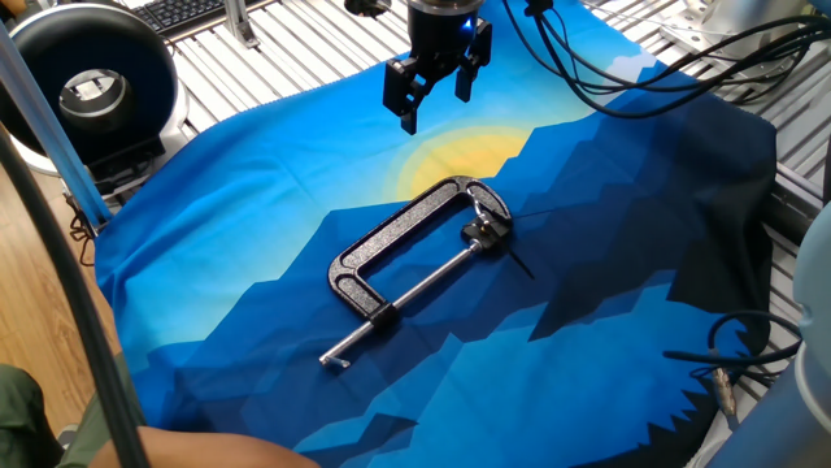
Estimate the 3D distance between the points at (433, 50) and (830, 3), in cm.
37.7
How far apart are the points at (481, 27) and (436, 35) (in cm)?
9.4
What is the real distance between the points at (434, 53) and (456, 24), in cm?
5.1
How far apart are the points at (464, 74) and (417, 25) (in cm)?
12.8
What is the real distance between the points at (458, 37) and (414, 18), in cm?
4.9
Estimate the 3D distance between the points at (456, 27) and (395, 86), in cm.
9.0
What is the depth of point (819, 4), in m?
0.36
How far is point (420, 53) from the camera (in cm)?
64.5
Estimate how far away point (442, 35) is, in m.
0.62
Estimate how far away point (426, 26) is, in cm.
61.6
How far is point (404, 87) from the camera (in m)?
0.65
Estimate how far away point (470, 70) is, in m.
0.72
